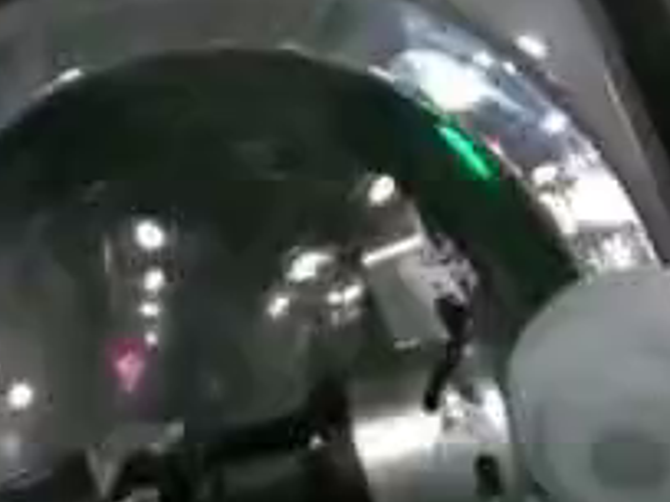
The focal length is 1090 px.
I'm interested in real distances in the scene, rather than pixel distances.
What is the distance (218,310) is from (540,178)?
7.84 inches

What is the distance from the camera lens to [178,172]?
2.046ft

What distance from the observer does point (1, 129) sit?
0.56 meters

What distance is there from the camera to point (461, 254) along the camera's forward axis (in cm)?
67.6

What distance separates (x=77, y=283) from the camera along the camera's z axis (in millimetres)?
589

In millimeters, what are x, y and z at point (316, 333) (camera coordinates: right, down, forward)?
(-12, 47, 638)

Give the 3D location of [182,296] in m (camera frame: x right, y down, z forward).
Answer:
(-0.086, 0.026, 0.611)

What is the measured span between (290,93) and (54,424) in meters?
0.23

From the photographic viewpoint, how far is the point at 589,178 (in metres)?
0.68

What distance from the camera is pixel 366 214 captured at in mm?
666

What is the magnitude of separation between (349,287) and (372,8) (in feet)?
0.53

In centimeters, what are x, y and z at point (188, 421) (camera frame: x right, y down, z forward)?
(-8.0, 9.4, 59.5)

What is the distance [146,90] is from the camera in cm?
60.5

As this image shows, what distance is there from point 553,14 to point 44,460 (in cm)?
41.2

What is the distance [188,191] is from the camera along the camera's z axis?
0.62m

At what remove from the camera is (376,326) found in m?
0.64

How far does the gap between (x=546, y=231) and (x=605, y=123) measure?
88 mm

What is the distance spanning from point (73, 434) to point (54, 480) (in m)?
0.03
